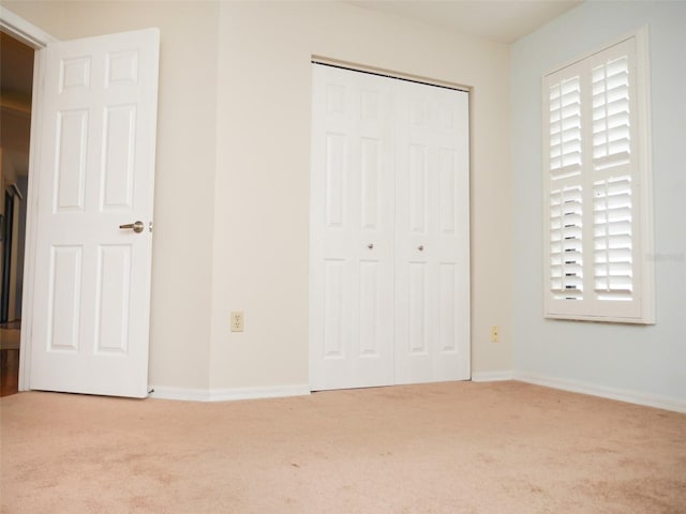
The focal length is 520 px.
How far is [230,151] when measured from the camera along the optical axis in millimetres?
3059

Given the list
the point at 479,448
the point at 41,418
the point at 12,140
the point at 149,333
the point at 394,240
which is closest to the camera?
the point at 479,448

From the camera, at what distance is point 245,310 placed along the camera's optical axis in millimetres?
3045

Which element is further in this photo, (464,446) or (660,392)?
(660,392)

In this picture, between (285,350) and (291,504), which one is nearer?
(291,504)

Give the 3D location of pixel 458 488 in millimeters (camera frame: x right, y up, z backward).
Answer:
(349, -702, -1576)

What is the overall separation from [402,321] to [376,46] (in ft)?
6.17

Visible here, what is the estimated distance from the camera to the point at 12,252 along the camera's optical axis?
8.71 metres

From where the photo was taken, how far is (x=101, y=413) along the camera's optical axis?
2.53 meters

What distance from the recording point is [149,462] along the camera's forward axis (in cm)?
180

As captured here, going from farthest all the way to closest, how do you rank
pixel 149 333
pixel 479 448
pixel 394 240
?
pixel 394 240 → pixel 149 333 → pixel 479 448

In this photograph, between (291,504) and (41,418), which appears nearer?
(291,504)

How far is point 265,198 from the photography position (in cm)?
314

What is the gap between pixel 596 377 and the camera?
3207 mm

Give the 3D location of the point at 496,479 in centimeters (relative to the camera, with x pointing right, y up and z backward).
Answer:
(49, -71, -166)

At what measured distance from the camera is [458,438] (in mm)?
2146

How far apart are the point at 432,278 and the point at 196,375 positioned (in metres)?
1.70

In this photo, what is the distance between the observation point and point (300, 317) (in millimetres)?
3191

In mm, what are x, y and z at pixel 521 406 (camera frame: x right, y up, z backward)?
(972, -814, -2838)

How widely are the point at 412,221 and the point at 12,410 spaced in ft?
8.41

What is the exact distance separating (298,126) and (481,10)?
1517 millimetres

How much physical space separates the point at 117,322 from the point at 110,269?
306 mm

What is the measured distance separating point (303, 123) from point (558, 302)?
2.04m
